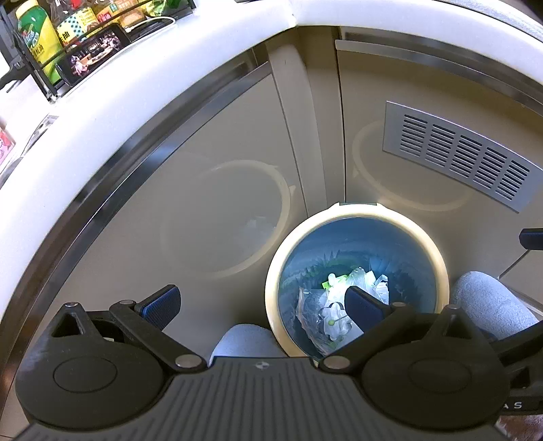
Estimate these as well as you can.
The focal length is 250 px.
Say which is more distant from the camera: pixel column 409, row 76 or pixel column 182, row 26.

pixel column 182, row 26

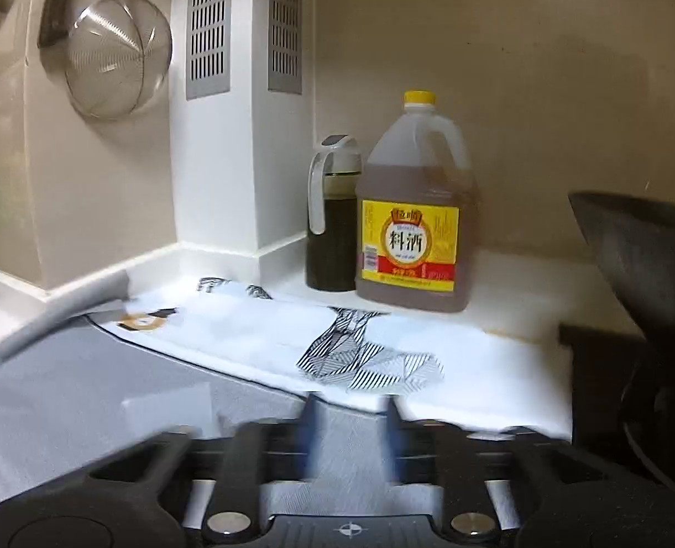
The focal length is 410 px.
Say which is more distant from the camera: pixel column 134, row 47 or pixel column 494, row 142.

pixel column 494, row 142

